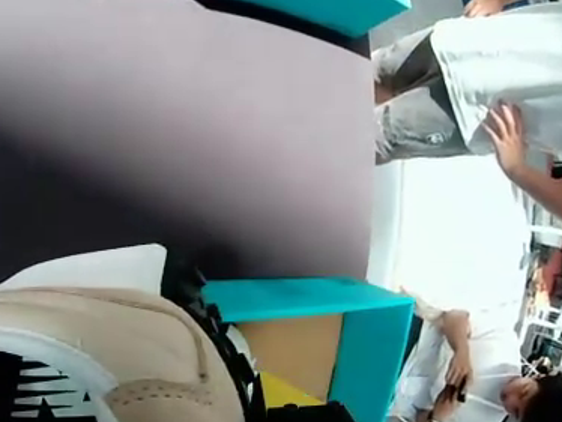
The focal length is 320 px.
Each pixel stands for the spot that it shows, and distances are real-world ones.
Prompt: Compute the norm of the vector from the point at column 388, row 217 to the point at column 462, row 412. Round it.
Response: 39 inches

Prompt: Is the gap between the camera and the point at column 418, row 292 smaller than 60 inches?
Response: Yes

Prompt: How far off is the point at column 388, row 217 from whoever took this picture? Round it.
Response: 61 inches

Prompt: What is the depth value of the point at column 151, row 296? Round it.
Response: 4 inches

